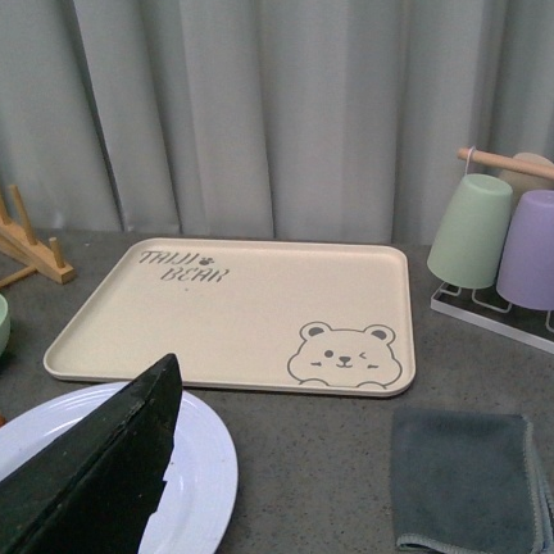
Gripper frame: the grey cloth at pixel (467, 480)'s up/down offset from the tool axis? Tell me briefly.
Estimate: 28.6 centimetres down.

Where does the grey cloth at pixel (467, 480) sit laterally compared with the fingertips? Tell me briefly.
Looks like 9.2 centimetres to the right.

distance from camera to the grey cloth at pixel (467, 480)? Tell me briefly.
The depth is 40.0 centimetres.

